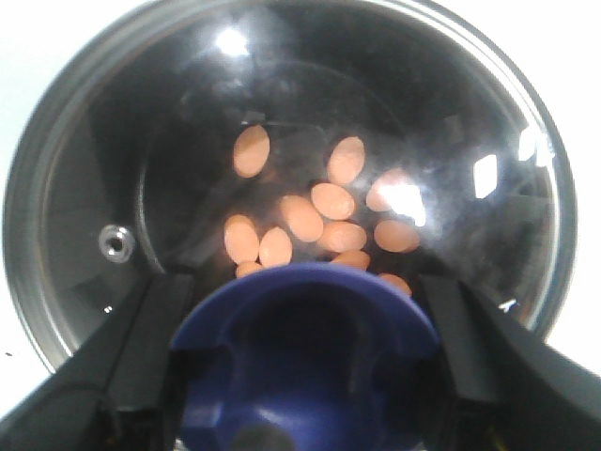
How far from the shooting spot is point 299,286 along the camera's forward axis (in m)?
0.090

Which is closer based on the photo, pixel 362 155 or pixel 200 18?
pixel 200 18

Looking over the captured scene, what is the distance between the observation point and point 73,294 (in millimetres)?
173

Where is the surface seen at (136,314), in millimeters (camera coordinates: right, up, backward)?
(-33, -22, -94)

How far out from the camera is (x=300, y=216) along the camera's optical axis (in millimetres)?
239

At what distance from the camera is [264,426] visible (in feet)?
0.277

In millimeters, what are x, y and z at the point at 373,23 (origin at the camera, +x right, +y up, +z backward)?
(31, 79, -202)

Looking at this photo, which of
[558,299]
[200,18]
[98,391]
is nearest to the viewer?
[98,391]

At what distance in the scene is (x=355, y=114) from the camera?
23.2 cm

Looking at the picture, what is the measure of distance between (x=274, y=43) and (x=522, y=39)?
12.7cm

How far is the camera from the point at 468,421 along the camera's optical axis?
0.080m

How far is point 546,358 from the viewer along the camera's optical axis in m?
0.078

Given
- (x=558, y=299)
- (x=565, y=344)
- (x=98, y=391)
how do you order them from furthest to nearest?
(x=565, y=344), (x=558, y=299), (x=98, y=391)

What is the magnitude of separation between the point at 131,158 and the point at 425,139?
14.3cm

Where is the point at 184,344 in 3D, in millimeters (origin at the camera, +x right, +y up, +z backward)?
(-22, -27, -89)

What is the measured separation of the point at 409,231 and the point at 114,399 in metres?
0.191

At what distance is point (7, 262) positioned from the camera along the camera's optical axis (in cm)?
15.2

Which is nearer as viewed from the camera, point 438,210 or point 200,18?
point 200,18

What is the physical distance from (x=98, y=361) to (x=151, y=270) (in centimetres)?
15.8

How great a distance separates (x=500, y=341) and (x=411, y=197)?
0.160 m

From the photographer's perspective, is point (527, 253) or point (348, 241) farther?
point (348, 241)

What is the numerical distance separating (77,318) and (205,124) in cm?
10.6

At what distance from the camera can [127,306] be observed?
3.76 inches
